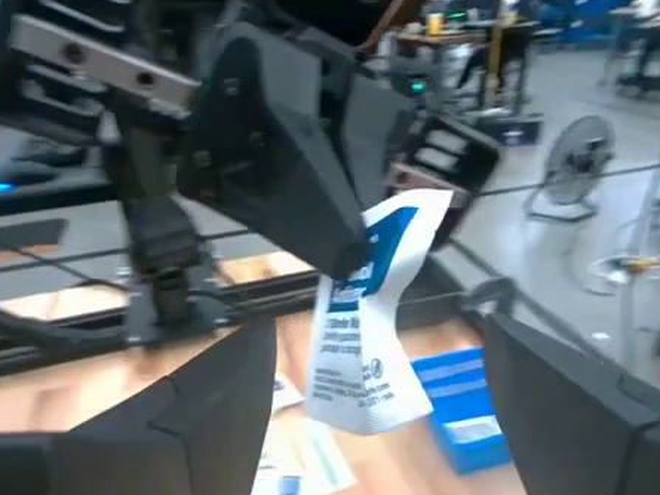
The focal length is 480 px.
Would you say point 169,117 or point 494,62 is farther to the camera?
point 494,62

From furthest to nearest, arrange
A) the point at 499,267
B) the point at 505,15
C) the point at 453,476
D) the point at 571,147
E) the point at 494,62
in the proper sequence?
1. the point at 494,62
2. the point at 505,15
3. the point at 571,147
4. the point at 499,267
5. the point at 453,476

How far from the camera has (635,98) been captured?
5120mm

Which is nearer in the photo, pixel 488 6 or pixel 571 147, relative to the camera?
pixel 571 147

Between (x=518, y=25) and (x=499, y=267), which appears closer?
(x=499, y=267)

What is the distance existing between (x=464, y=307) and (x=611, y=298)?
1875 millimetres

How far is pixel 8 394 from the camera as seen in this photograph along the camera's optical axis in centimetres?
54.4

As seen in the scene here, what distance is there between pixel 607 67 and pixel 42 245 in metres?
6.19

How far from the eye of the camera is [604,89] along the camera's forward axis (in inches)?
210.41

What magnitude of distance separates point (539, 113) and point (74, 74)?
16.443 ft

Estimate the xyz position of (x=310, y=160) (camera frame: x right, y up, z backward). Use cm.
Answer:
(-0.5, 2.3, -12.6)

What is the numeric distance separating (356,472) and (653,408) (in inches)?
16.70

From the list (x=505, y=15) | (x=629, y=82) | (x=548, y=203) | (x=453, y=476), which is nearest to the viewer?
(x=453, y=476)

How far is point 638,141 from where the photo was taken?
398.8cm

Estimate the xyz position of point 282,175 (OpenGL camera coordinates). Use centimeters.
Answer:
(-1.3, 2.0, -13.6)

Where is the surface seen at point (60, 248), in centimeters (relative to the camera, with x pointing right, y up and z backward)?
(-147.2, -0.4, -263.6)

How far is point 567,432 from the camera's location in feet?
0.23

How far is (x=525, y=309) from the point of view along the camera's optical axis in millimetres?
2090

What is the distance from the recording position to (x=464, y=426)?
0.48m

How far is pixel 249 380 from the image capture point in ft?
0.26

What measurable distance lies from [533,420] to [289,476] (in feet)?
1.34

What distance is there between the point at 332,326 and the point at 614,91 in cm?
635.3

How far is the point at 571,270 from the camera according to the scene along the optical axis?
7.729ft
